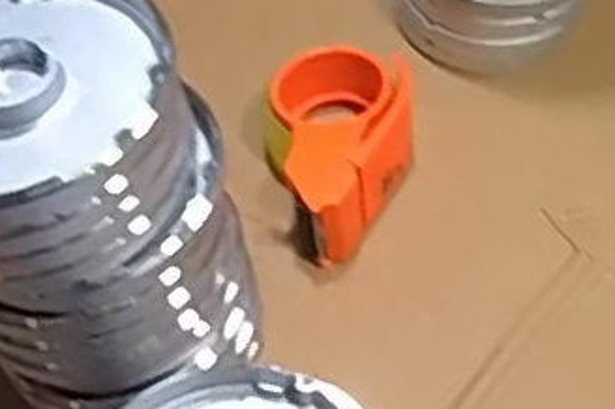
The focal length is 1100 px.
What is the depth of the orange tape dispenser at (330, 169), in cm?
70.7
